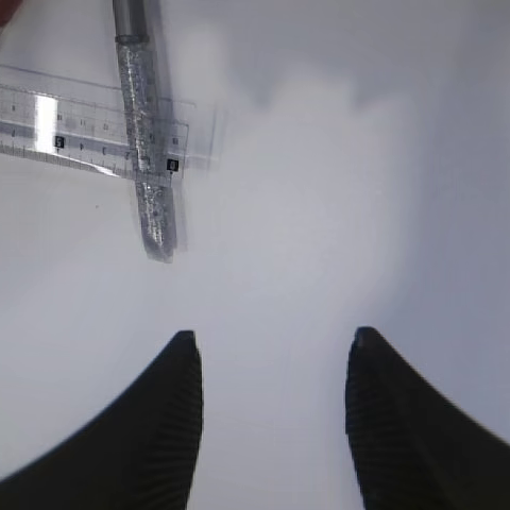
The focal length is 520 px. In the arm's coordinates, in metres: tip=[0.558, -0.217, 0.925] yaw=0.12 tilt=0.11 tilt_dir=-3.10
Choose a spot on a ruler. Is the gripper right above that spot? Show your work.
Ruler: at (15, 112)
Where the gripper would land: (296, 177)
Offset right in the image ≈ -0.125 m
Offset up in the image ≈ 0.026 m
Image right, in the arm's axes = (cos(yaw), sin(yaw)) = (cos(0.12), sin(0.12)) = (0.993, 0.120)
Image up, in the arm's axes = (-sin(yaw), cos(yaw)) = (-0.120, 0.993)
Move = offset right × image right + offset up × image up = -0.125 × (0.993, 0.120) + 0.026 × (-0.120, 0.993) = (-0.127, 0.011) m
New position = tip + move = (0.558, -0.217) + (-0.127, 0.011) = (0.431, -0.206) m
Distance to move = √((-0.127)² + 0.011²) = 0.127 m
Lined up (within 0.02 m)? 0.127 ≥ 0.02, so no
